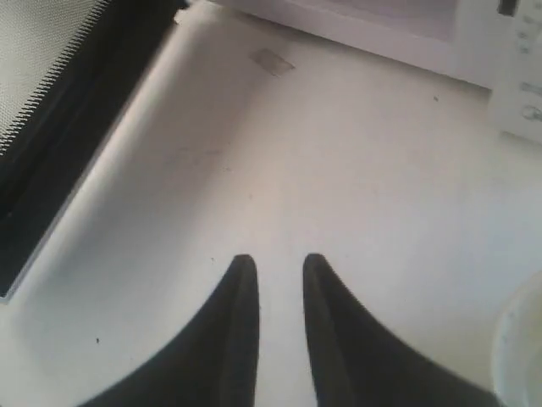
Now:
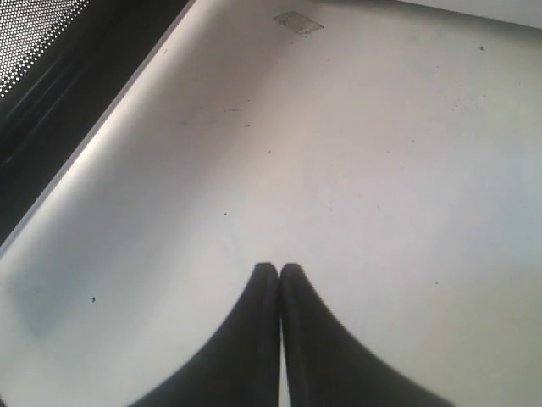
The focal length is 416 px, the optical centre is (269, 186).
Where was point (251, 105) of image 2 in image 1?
[231, 148]
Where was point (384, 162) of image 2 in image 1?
[349, 207]
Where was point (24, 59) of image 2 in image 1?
[18, 121]
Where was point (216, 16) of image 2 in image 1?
[194, 52]
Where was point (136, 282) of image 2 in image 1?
[135, 324]
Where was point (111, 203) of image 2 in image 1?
[107, 246]
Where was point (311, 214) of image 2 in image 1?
[287, 258]
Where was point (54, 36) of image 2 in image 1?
[43, 95]
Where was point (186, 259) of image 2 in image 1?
[179, 301]
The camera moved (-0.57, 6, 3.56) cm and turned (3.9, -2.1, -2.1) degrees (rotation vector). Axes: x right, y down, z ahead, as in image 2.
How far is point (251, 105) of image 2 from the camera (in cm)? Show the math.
Same point in image 1: (231, 148)
Lens distortion: small
With the camera's turn undone = (231, 148) rotated by (-3.9, 2.1, 2.1) degrees = (247, 175)
Shift in y = 175 - 105 = 70 px
Pixels from centre = 175 - 186 = -11 px
Depth = (focal length * move down - pixels from centre * move ahead) / shift = (416 * 6 - (-11) * 3.56) / 70 = (2496 - (-39.16)) / 70 = 2535.16 / 70 = 36.2 cm
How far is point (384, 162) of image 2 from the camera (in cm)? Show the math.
Same point in image 1: (349, 207)
Lens distortion: small
With the camera's turn undone = (349, 207) rotated by (-3.9, 2.1, 2.1) degrees = (364, 239)
Shift in y = 239 - 162 = 77 px
Pixels from centre = 239 - 186 = 53 px
Depth = (focal length * move down - pixels from centre * move ahead) / shift = (416 * 6 - 53 * 3.56) / 77 = (2496 - 188.68) / 77 = 2307.32 / 77 = 30.0 cm
